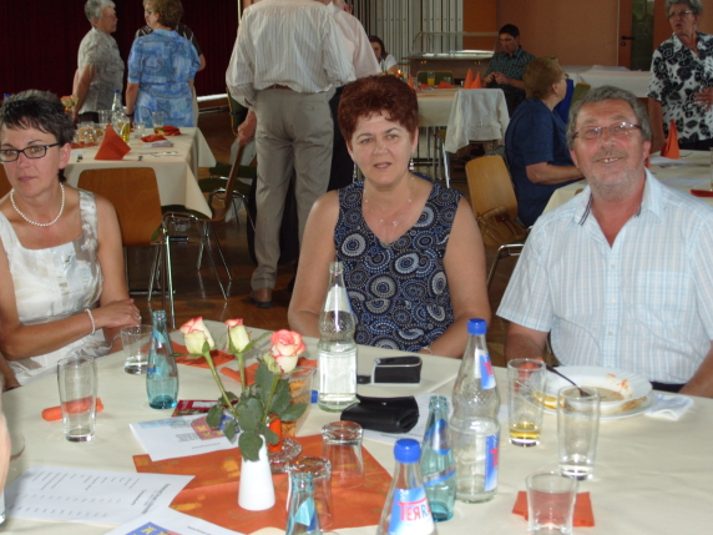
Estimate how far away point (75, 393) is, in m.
2.070
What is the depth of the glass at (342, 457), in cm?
190.4
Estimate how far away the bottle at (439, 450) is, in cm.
176.1
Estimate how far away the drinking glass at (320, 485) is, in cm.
175.9
